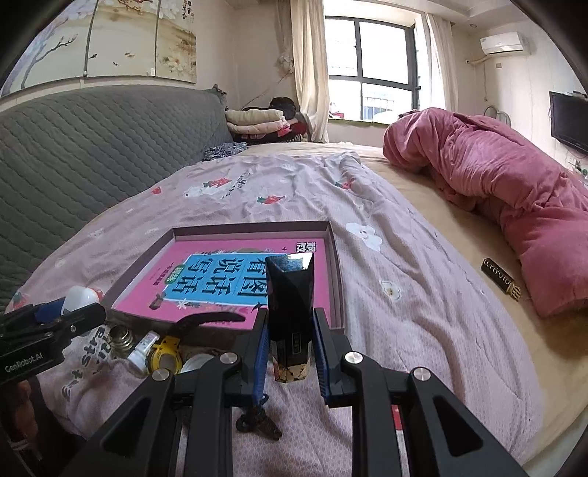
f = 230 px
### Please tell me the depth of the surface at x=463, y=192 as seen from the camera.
0.481 m

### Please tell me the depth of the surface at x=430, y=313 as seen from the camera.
0.224 m

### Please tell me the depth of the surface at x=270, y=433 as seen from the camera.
0.135 m

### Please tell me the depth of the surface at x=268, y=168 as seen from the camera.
0.797 m

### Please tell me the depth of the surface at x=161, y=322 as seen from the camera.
0.193 m

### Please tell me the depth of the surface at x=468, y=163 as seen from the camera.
0.413 m

